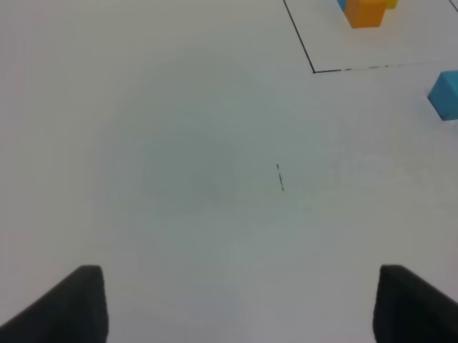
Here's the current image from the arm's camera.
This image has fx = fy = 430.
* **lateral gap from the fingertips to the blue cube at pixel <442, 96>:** right by 233 millimetres
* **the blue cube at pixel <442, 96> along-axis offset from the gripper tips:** 380 millimetres
